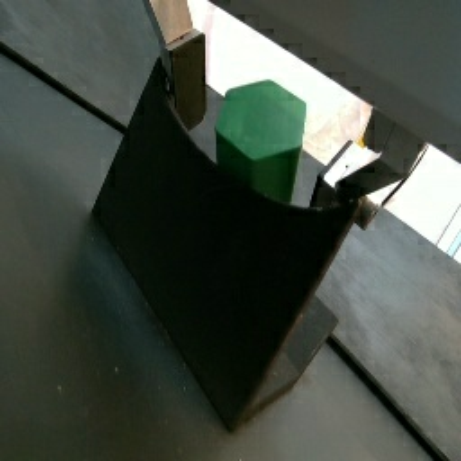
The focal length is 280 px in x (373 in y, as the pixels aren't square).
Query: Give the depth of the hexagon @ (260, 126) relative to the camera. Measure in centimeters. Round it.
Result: ~12 cm
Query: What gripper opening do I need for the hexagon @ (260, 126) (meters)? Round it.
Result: ~0.03 m
